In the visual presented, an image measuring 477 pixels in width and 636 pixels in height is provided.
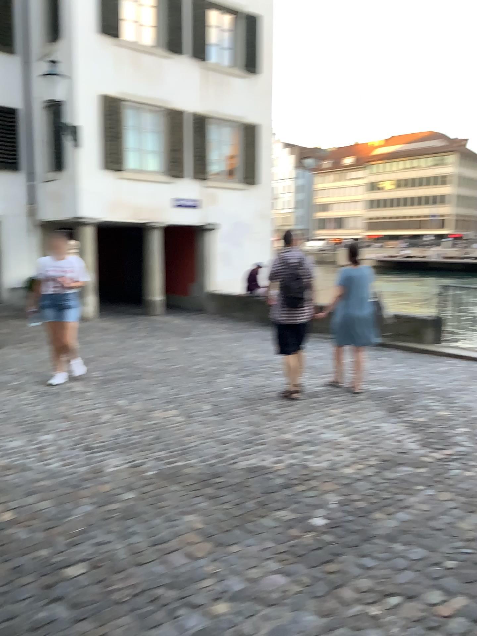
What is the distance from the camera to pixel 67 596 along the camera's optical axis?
221cm

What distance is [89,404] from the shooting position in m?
4.90

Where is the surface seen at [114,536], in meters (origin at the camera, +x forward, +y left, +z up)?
(2.68, 0.62, -1.14)

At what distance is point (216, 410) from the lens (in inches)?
194

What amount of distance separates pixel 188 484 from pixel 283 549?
882mm

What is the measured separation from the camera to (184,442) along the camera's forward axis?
404cm

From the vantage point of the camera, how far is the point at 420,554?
258cm

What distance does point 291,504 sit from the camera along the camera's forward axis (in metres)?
3.06

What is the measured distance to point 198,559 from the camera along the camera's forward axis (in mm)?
2488

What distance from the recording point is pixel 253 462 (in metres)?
3.68

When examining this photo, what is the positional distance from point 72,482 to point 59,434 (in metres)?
0.90

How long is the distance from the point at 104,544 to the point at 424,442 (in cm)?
263

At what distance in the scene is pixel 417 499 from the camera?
3.16m

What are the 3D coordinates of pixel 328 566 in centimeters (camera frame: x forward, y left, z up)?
(245, -42, -118)

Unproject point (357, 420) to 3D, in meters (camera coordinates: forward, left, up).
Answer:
(4.71, -1.07, -0.97)

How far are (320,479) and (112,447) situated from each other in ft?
5.04
